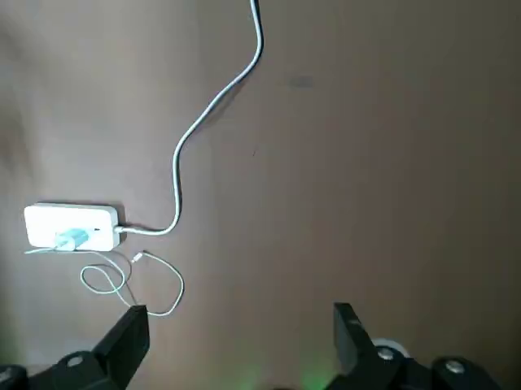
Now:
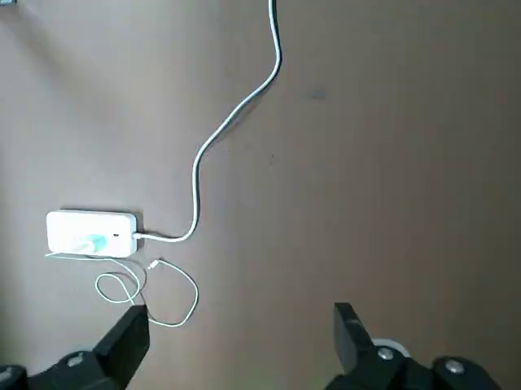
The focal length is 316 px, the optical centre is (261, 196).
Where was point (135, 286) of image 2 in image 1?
[120, 277]
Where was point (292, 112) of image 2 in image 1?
[275, 102]
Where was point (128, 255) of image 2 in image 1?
[111, 248]
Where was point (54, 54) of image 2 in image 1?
[15, 36]
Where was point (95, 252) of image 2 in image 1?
[77, 246]
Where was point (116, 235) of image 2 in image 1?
[97, 229]
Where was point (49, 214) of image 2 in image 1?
[27, 208]
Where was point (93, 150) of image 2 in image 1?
[67, 142]
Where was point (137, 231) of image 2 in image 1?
[118, 224]
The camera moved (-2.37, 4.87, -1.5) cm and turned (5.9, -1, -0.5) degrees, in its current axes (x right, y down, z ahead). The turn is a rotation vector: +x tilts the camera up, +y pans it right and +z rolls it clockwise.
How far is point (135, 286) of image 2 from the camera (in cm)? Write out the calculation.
Same point in image 1: (120, 277)
Lens distortion: small
Without the rotation = (120, 277) rotated by (-5.9, 1, 0.5) degrees = (121, 311)
Parallax in y = 311 − 286 = 25 px
Pixels from centre = 311 − 196 = 115 px
Depth = (focal length × move down − pixels from centre × move ahead) / parallax = (316 × 4.87 − 115 × (-1.5)) / 25 = (1538.92 − (-172.5)) / 25 = 1711.42 / 25 = 68.5 cm
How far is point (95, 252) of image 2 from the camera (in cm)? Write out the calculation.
Same point in image 1: (77, 246)
Lens distortion: small
Without the rotation = (77, 246) rotated by (-5.9, 1, 0.5) degrees = (80, 278)
Parallax in y = 278 − 252 = 26 px
Pixels from centre = 278 − 196 = 82 px
Depth = (focal length × move down − pixels from centre × move ahead) / parallax = (316 × 4.87 − 82 × (-1.5)) / 26 = (1538.92 − (-123)) / 26 = 1661.92 / 26 = 63.9 cm
